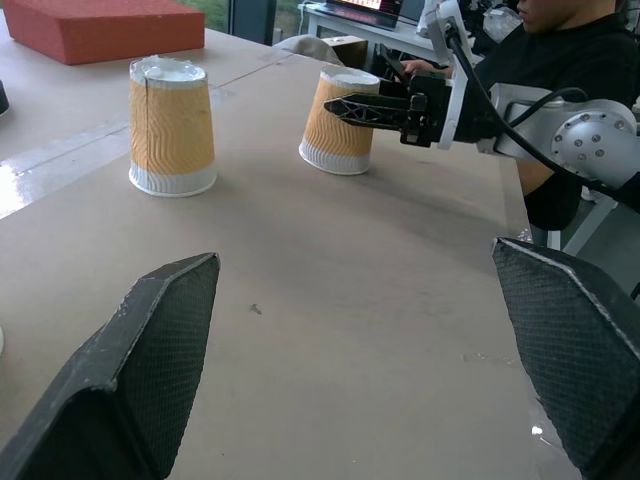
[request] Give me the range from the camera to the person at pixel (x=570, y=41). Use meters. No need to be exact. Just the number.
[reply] 0.82
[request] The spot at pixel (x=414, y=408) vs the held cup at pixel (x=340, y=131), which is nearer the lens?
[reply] spot at pixel (x=414, y=408)
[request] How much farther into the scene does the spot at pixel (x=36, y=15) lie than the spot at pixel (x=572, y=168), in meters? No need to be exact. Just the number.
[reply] 0.14
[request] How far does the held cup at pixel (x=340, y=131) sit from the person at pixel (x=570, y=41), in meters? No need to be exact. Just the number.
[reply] 0.75
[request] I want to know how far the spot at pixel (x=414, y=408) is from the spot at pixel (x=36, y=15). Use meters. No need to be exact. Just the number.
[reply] 0.58
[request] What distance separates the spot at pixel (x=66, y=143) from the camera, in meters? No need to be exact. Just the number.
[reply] 0.34
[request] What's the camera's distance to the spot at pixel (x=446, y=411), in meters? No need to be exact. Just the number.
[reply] 0.20
